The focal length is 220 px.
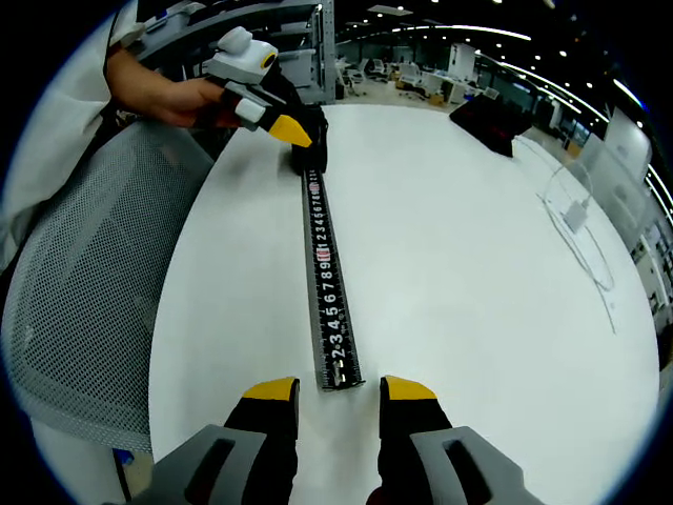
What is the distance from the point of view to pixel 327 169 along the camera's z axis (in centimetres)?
26.1

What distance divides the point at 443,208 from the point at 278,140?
11.19 inches

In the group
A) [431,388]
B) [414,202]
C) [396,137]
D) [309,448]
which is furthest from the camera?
[396,137]

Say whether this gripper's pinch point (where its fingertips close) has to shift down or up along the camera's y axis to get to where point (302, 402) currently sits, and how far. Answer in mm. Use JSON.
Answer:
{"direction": "down", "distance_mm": 25}

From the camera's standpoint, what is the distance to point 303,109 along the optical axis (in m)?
0.22

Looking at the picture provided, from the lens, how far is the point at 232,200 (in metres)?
0.23

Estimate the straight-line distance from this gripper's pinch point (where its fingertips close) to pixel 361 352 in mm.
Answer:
20

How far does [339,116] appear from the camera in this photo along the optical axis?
0.39 meters

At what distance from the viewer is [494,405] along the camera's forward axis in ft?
0.37

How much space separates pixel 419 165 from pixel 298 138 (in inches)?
6.61

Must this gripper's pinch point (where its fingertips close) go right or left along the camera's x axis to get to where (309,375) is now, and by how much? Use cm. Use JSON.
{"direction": "left", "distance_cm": 2.4}

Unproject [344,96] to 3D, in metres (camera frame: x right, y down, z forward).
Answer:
(0.073, -2.646, 2.711)

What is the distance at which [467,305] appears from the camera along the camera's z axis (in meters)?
0.16

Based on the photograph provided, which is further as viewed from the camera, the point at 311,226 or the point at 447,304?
the point at 311,226

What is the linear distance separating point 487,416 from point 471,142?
47.8 centimetres

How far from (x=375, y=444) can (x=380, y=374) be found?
0.163 feet

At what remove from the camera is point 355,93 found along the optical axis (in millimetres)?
2826

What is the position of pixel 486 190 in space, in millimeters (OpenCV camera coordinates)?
(208, -108, 253)

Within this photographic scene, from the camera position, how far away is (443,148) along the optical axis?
0.32m

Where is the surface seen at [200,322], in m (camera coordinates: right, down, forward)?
(-0.112, 0.045, 0.151)

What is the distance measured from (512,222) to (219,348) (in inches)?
13.53

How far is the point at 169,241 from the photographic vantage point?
0.730ft

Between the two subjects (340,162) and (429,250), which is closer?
(429,250)

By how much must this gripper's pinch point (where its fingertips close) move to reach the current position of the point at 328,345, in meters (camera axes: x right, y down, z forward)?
(-0.011, -0.015, 0.002)

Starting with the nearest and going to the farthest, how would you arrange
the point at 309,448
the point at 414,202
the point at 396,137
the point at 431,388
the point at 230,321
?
the point at 309,448, the point at 431,388, the point at 230,321, the point at 414,202, the point at 396,137

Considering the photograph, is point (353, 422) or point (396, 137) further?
point (396, 137)

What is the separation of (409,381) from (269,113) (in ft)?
0.86
